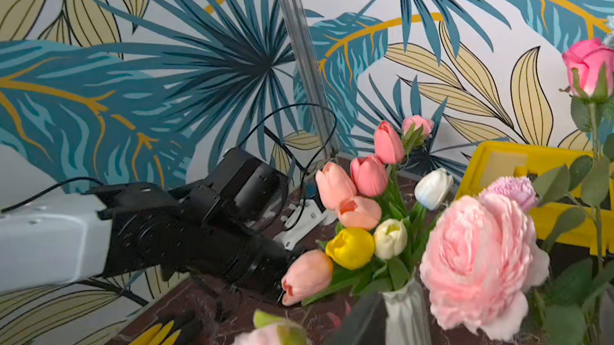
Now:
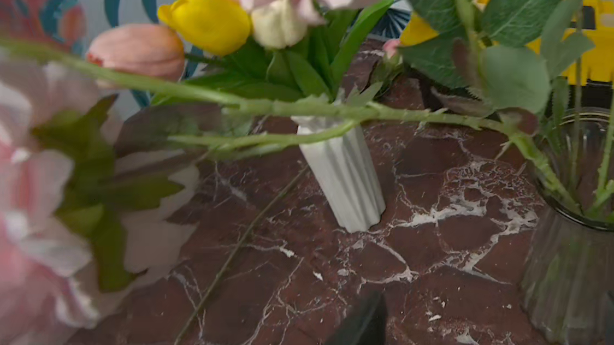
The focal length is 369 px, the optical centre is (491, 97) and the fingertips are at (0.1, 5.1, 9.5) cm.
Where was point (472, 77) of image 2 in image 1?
[539, 324]
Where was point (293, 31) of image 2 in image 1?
[399, 247]
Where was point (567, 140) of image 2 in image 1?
[595, 335]
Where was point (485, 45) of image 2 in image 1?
[546, 305]
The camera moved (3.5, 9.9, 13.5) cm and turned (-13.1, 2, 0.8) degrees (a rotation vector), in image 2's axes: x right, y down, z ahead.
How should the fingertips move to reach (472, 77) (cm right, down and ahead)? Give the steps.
Match in image 1: (539, 324)
Lens distortion: small, but non-square pixels can throw off triangulation
Depth ≈ 15.1 cm
Right of the camera = (x - centre x) · depth / focal length = (472 - 491) · 15.1 / 369 = -0.8 cm
Down from the camera = (y - centre y) · depth / focal length = (77 - 97) · 15.1 / 369 = -0.8 cm
From the fingertips = (right, down, depth) - fingertips = (-0.8, -0.8, 15.1) - (0.1, 5.1, 9.5) = (-0.9, -5.9, 5.6) cm
Between the fingers? no
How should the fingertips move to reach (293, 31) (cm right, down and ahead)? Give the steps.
Match in image 1: (399, 247)
Lens distortion: small, but non-square pixels can throw off triangulation
Depth ≈ 26.0 cm
Right of the camera ≈ -14.0 cm
Down from the camera ≈ -4.3 cm
From the fingertips = (right, down, depth) - fingertips = (-14.0, -4.3, 26.0) - (0.1, 5.1, 9.5) = (-14.1, -9.4, 16.5) cm
Between the fingers? no
